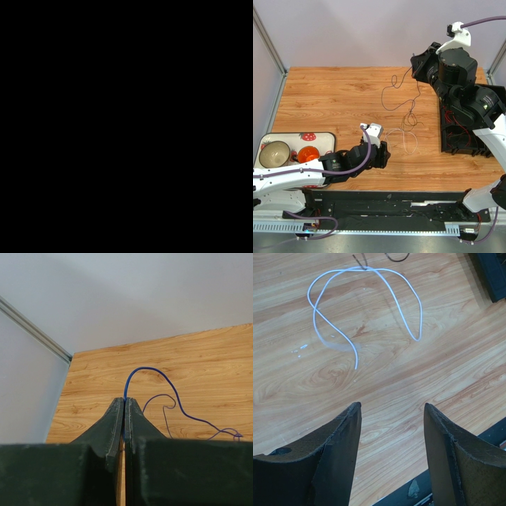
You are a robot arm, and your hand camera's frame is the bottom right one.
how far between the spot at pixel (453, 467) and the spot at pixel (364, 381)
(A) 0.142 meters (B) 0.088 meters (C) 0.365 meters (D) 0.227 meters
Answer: D
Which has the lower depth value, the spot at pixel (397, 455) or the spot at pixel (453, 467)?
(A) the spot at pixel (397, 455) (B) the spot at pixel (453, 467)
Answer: B
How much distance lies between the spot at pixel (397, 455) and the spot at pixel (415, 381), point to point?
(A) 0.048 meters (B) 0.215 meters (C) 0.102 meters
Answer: C
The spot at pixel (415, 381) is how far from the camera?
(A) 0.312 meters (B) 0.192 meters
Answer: A
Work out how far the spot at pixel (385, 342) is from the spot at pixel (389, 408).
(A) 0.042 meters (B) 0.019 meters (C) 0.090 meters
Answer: C
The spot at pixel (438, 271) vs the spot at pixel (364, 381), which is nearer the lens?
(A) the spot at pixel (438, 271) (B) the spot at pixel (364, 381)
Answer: B
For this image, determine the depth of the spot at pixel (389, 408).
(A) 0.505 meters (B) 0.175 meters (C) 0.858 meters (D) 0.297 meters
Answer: D
